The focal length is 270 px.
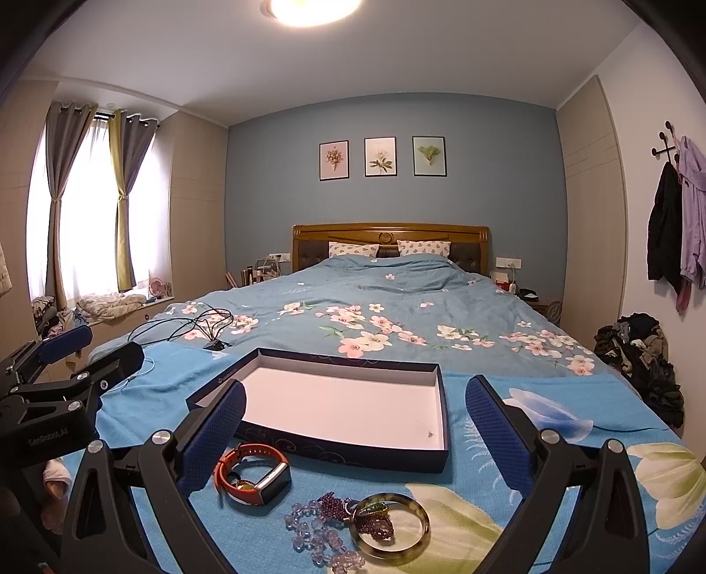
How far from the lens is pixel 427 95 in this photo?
195.0cm

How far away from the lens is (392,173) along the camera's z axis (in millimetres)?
2244

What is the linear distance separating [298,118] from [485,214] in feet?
6.888

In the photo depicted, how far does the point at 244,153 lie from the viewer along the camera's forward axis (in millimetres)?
2542

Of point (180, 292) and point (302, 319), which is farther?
point (180, 292)

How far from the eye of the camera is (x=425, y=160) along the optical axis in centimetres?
213.8

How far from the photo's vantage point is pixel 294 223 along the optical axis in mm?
2588

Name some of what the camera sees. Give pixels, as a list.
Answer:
- greenish bangle (391, 559)

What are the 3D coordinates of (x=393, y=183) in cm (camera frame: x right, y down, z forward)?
(35.1, -110.2, 226.4)

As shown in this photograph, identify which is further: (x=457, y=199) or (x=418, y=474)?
(x=457, y=199)

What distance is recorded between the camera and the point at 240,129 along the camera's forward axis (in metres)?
2.477

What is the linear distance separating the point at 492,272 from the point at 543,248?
0.588 meters

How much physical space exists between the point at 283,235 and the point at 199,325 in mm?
1897

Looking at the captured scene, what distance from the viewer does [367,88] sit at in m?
1.959

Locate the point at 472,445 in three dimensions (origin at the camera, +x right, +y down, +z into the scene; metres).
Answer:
(0.128, 0.151, 0.246)

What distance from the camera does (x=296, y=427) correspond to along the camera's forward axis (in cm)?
29.1

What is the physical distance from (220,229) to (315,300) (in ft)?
7.574

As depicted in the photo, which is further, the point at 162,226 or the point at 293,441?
the point at 162,226
